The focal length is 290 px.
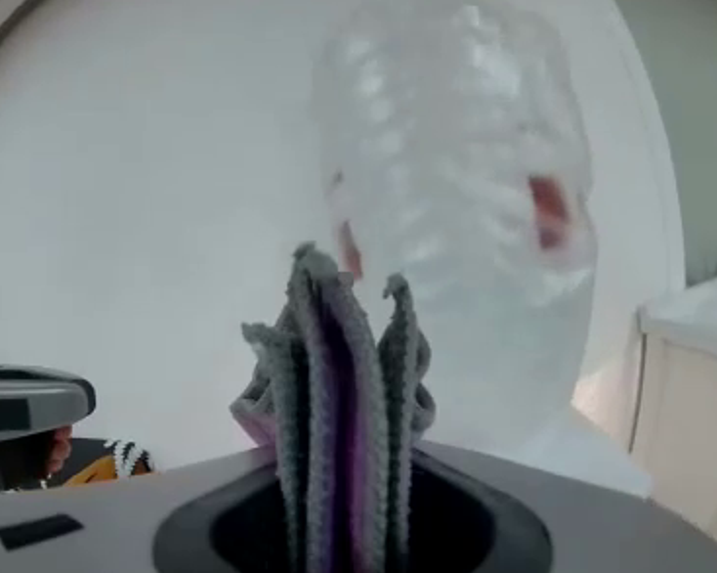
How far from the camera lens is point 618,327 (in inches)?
25.49

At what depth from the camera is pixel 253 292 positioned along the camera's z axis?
2.303 ft

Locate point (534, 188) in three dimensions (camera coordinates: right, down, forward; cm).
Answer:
(12.8, -7.2, 19.0)

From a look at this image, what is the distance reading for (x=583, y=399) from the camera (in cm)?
67.4

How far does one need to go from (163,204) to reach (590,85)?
1207 mm

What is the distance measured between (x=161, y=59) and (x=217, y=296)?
719mm

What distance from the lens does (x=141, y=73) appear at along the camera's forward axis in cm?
64.8

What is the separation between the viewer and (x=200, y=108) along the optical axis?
2.151 ft

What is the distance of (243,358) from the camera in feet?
2.370

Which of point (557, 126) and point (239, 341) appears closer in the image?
point (557, 126)

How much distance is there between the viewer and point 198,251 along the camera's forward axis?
69.3 cm

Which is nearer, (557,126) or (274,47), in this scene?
(557,126)

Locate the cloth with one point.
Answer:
[329,372]

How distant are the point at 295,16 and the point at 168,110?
16.66 inches

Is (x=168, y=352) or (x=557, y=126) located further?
(x=168, y=352)

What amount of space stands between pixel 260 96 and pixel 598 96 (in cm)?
91.1

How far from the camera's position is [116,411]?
74.9 centimetres

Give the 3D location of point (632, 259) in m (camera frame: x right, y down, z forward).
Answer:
(0.750, -0.076, 0.631)
